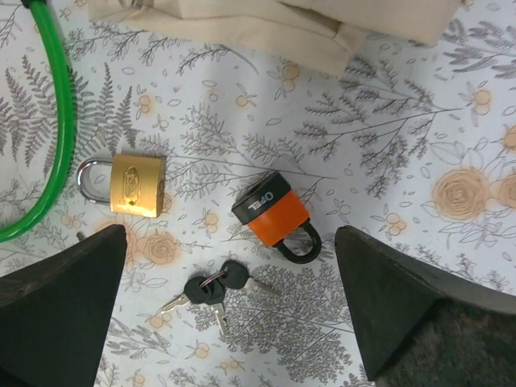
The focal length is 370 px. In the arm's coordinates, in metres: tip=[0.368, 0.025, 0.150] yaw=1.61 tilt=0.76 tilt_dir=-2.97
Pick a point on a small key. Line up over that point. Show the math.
Small key: pixel (235, 280)
Where the gripper would land: (254, 191)
Error right in the image ≈ -0.017 m
Error up in the image ≈ -0.076 m
Image right, in the arm's axes = (cos(yaw), sin(yaw)) = (cos(1.61), sin(1.61)) = (-0.039, 0.999)
Image up, in the arm's axes = (-sin(yaw), cos(yaw)) = (-0.999, -0.039)
Move = error right * image right + error up * image up = -0.017 * (-0.039, 0.999) + (-0.076) * (-0.999, -0.039) = (0.077, -0.014) m
New position = tip + move = (0.368, 0.025) + (0.077, -0.014) = (0.445, 0.011) m
Length of the move = sqrt(0.077^2 + (-0.014)^2) = 0.078 m
Lined up before moving (within 0.02 m)? 0.078 >= 0.02, so no
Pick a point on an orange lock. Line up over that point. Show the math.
Orange lock: pixel (270, 209)
Where the gripper would land: (254, 191)
Error right in the image ≈ 0.012 m
Error up in the image ≈ -0.012 m
Image right, in the arm's axes = (cos(yaw), sin(yaw)) = (cos(1.61), sin(1.61)) = (-0.039, 0.999)
Image up, in the arm's axes = (-sin(yaw), cos(yaw)) = (-0.999, -0.039)
Move = error right * image right + error up * image up = 0.012 * (-0.039, 0.999) + (-0.012) * (-0.999, -0.039) = (0.012, 0.012) m
New position = tip + move = (0.368, 0.025) + (0.012, 0.012) = (0.380, 0.037) m
Length of the move = sqrt(0.012^2 + 0.012^2) = 0.017 m
Lined up before moving (within 0.02 m)? 0.017 < 0.02, so yes
